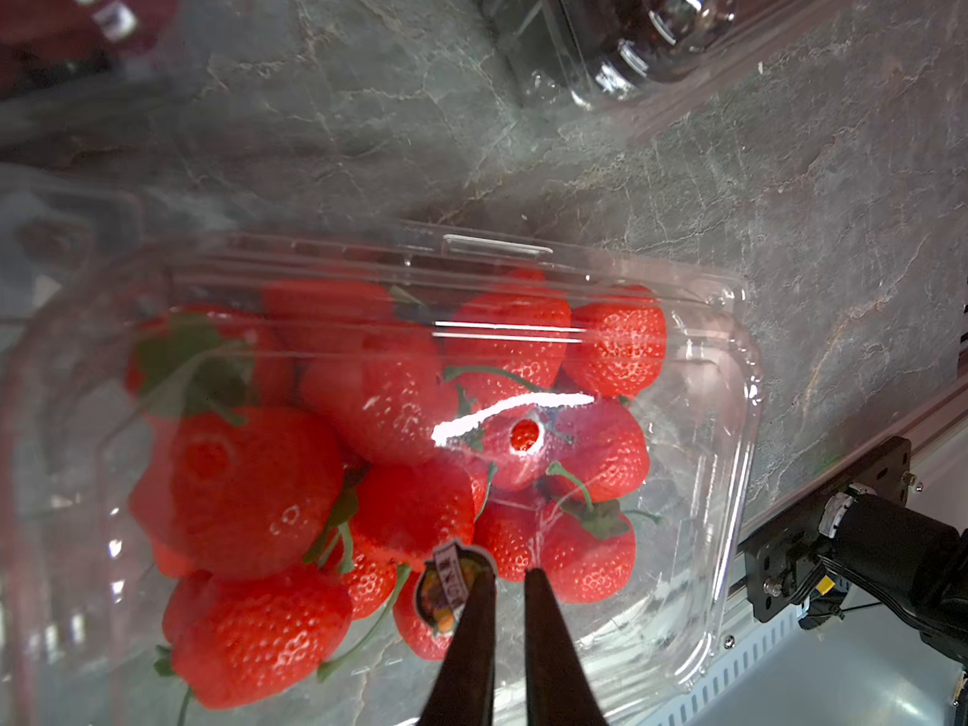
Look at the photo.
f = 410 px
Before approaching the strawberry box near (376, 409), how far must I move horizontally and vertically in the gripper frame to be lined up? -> It's 3.6 cm left and 2.8 cm up in the gripper's frame.
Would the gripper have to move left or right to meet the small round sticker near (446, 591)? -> It's left for the small round sticker near (446, 591).
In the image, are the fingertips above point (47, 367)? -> No.
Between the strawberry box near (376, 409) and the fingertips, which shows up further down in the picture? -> The fingertips are further down in the picture.
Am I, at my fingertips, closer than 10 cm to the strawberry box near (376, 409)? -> yes
